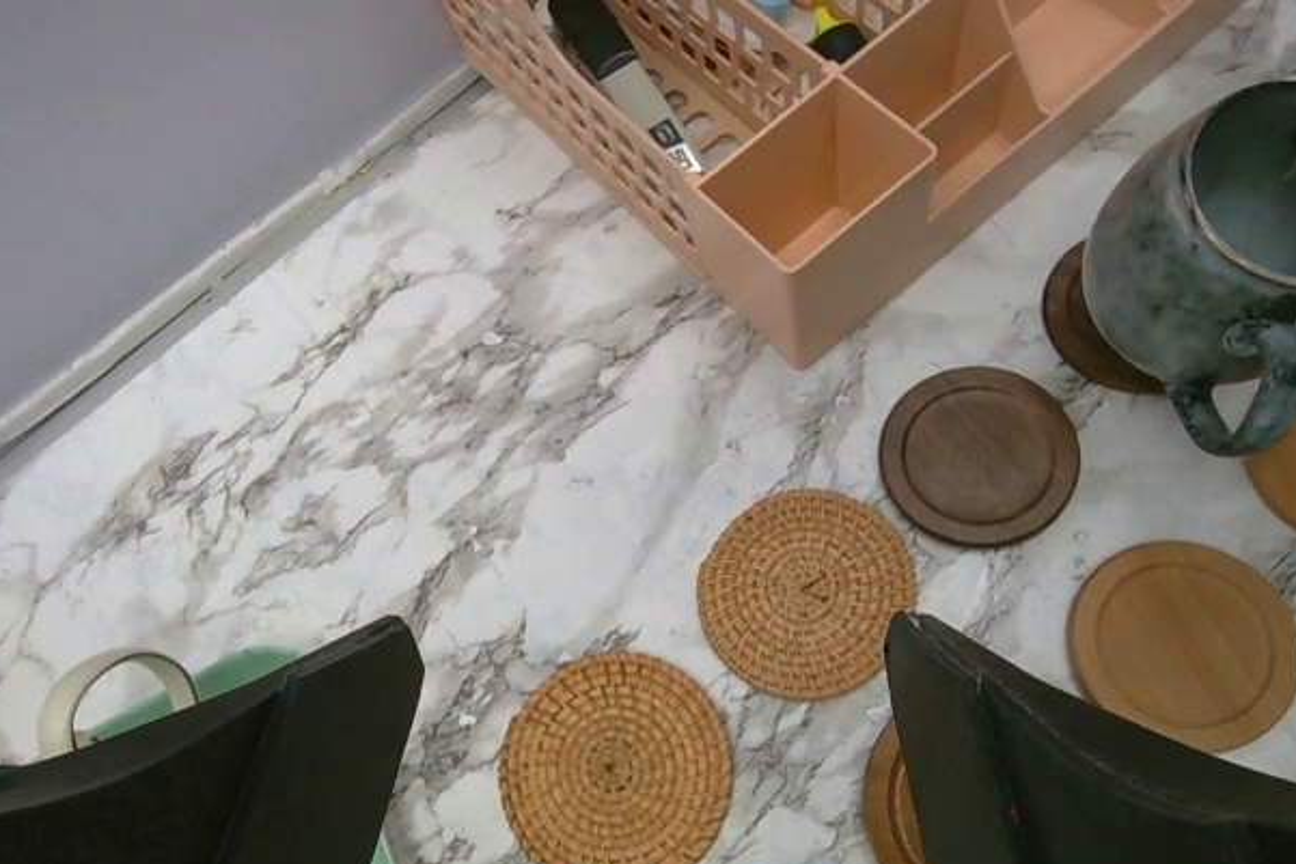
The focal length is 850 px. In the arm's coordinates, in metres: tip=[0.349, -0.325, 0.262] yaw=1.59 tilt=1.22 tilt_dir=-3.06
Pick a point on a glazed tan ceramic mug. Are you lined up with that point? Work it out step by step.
Glazed tan ceramic mug: at (59, 701)
Where the gripper would land if it went straight down: (768, 751)
Gap right in the image ≈ -0.273 m
Gap up in the image ≈ 0.017 m
Image right, in the arm's axes = (cos(yaw), sin(yaw)) = (cos(1.59), sin(1.59)) = (-0.019, 1.000)
Image up, in the arm's axes = (-sin(yaw), cos(yaw)) = (-1.000, -0.019)
Move = gap right × image right + gap up × image up = -0.273 × (-0.019, 1.000) + 0.017 × (-1.000, -0.019) = (-0.012, -0.273) m
New position = tip + move = (0.349, -0.325) + (-0.012, -0.273) = (0.337, -0.598) m
Length of the move = √((-0.012)² + (-0.273)²) = 0.273 m
Lined up (within 0.02 m)? 0.273 ≥ 0.02, so no
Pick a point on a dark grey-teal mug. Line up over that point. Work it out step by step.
Dark grey-teal mug: at (1180, 289)
Where the gripper would land if it went straight down: (768, 751)
Gap right in the image ≈ 0.160 m
Gap up in the image ≈ 0.144 m
Image right, in the arm's axes = (cos(yaw), sin(yaw)) = (cos(1.59), sin(1.59)) = (-0.019, 1.000)
Image up, in the arm's axes = (-sin(yaw), cos(yaw)) = (-1.000, -0.019)
Move = gap right × image right + gap up × image up = 0.160 × (-0.019, 1.000) + 0.144 × (-1.000, -0.019) = (-0.147, 0.157) m
New position = tip + move = (0.349, -0.325) + (-0.147, 0.157) = (0.202, -0.168) m
Length of the move = √((-0.147)² + 0.157²) = 0.215 m
Lined up before the move (within 0.02 m)? 0.215 ≥ 0.02, so no
